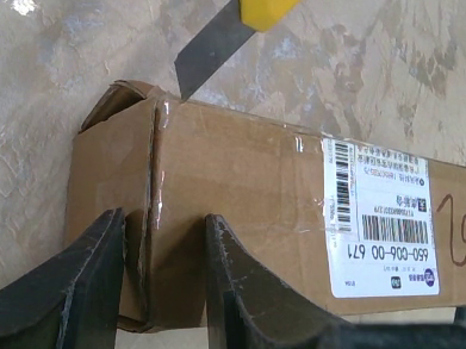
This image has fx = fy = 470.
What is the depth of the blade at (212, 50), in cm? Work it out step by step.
Actual span ≈ 1.1 cm
Edge pixels: (197, 35), (224, 62)
Span in pixels = √((224 − 197)² + (62 − 35)²) = 38 px
Depth = focal length × actual span / span in pixels = 470 × 1.1 / 38 = 13.6 cm
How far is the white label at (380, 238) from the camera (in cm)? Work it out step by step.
Actual span ≈ 6.3 cm
Edge pixels: (375, 147), (384, 295)
Span in pixels = √((384 − 375)² + (295 − 147)²) = 148 px
Depth = focal length × actual span / span in pixels = 470 × 6.3 / 148 = 20.0 cm
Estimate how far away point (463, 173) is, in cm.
24.1
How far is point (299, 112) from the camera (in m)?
0.287
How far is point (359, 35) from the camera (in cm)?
33.7
